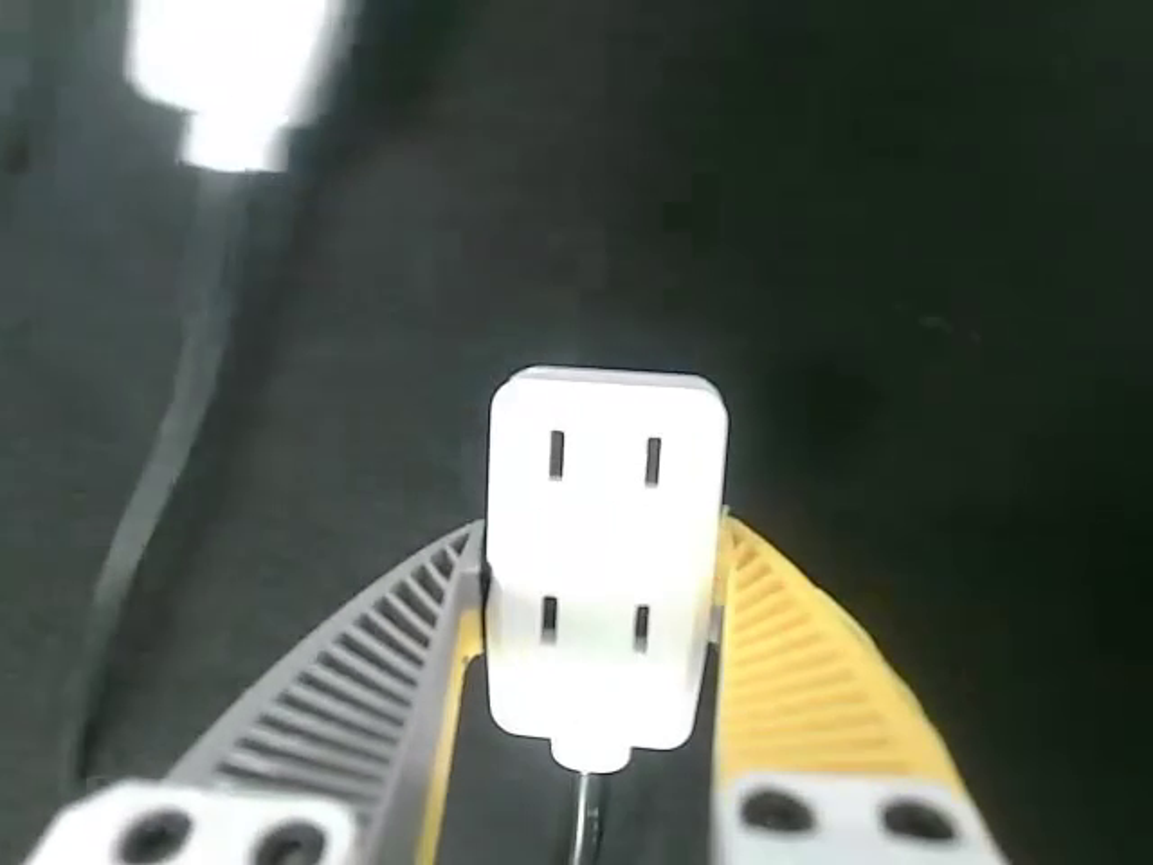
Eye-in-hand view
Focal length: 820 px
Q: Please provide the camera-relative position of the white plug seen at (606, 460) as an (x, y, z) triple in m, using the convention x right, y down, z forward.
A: (0.007, 0.005, 0.110)
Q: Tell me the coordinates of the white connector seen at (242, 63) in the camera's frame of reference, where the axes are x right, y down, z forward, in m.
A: (-0.044, -0.050, 0.115)
